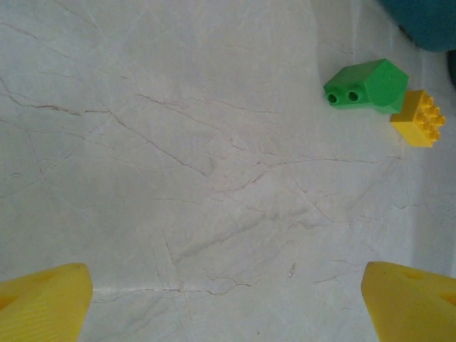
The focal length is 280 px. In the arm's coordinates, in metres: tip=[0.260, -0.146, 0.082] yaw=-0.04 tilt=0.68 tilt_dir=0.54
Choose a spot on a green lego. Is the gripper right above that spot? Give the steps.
Green lego: at (374, 85)
Where the gripper would land: (156, 229)
Gap right in the picture: about 0.133 m
Gap up in the picture: about 0.081 m
Picture right, in the arm's axes = (cos(yaw), sin(yaw)) = (cos(-0.04), sin(-0.04)) = (0.999, -0.040)
Picture up, in the arm's axes = (-sin(yaw), cos(yaw)) = (0.040, 0.999)
Move = gap right * picture right + gap up * picture up = 0.133 * (0.999, -0.040) + 0.081 * (0.040, 0.999) = (0.136, 0.076) m
Target = tip + move = (0.260, -0.146) + (0.136, 0.076) = (0.396, -0.070) m
Length of the move = sqrt(0.136^2 + 0.076^2) = 0.156 m
Lined up (within 0.02 m)? 0.156 >= 0.02, so no
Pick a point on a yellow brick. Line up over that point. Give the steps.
Yellow brick: at (418, 122)
Where the gripper would land: (156, 229)
Gap right in the picture: about 0.223 m
Gap up in the picture: about 0.061 m
Picture right, in the arm's axes = (cos(yaw), sin(yaw)) = (cos(-0.04), sin(-0.04)) = (0.999, -0.040)
Picture up, in the arm's axes = (-sin(yaw), cos(yaw)) = (0.040, 0.999)
Move = gap right * picture right + gap up * picture up = 0.223 * (0.999, -0.040) + 0.061 * (0.040, 0.999) = (0.225, 0.052) m
Target = tip + move = (0.260, -0.146) + (0.225, 0.052) = (0.485, -0.094) m
Length of the move = sqrt(0.225^2 + 0.052^2) = 0.231 m
Lined up before the move (within 0.02 m)? 0.231 >= 0.02, so no
